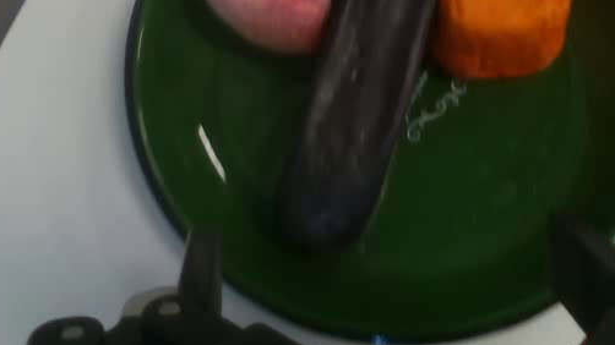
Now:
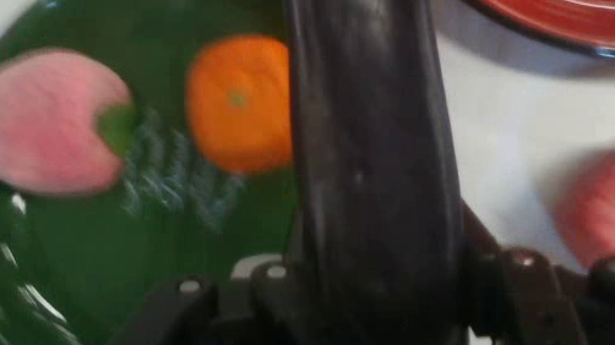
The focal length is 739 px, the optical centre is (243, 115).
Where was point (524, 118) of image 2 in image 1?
out of view
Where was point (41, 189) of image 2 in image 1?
[253, 20]
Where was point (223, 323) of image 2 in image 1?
moved
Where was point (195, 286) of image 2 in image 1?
on the gripper
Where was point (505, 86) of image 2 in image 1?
out of view
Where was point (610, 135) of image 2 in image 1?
out of view
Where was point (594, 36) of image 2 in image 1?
out of view
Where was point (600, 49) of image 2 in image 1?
out of view
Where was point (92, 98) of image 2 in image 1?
out of view
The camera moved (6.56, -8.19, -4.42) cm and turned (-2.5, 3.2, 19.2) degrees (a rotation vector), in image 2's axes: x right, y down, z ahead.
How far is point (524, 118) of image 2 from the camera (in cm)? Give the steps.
In image 1: out of view, so can't triangulate
Depth: about 35.4 cm
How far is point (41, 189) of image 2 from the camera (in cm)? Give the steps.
In image 1: (253, 20)
Lens distortion: small
Corrected for the turn = (253, 20) rotated by (2.5, -3.2, -19.2) degrees = (175, -4)
Parallax in y = -4 - 189 = -193 px
Pixels from centre = -4 - 115 = -119 px
Depth = (focal length * move down - pixels from centre * move ahead) / parallax = (739 * (-8.19) - (-119) * (-4.42)) / (-193) = (-6052.41 - 525.98) / (-193) = -6578.39 / (-193) = 34.1 cm
